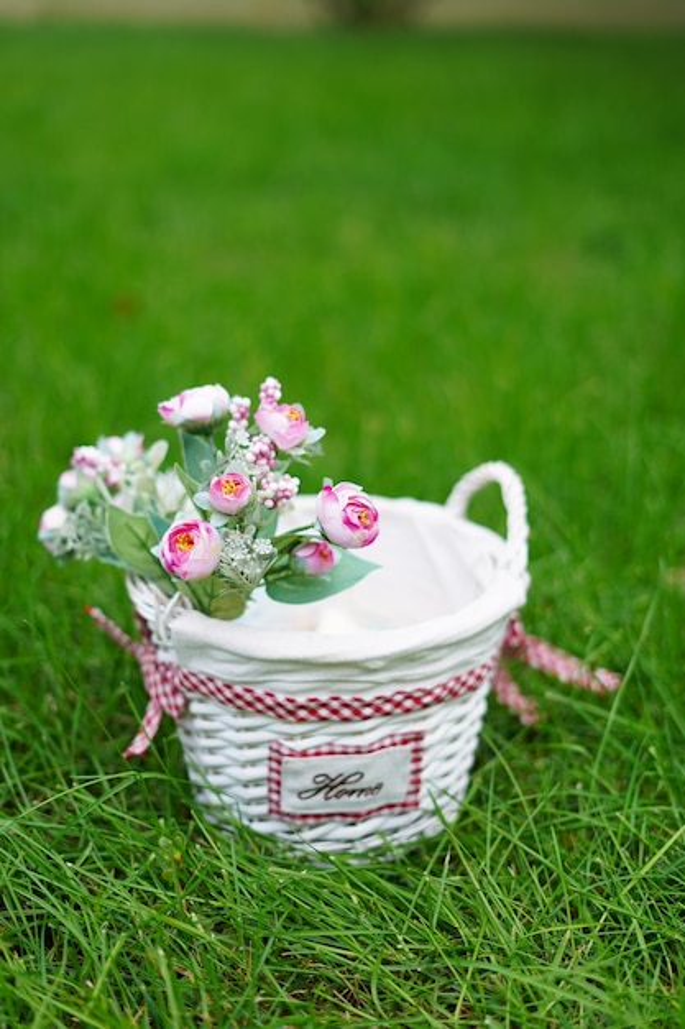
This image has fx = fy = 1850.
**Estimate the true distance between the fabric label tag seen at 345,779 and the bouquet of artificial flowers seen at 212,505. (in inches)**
6.6 in.

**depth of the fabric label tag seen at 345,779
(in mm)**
966 mm.

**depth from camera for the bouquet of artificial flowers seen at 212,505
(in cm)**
91.2 cm.

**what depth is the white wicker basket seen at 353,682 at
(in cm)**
93.5 cm.

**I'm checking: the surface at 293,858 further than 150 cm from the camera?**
No.

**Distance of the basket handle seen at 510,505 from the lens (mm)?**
1047 mm.

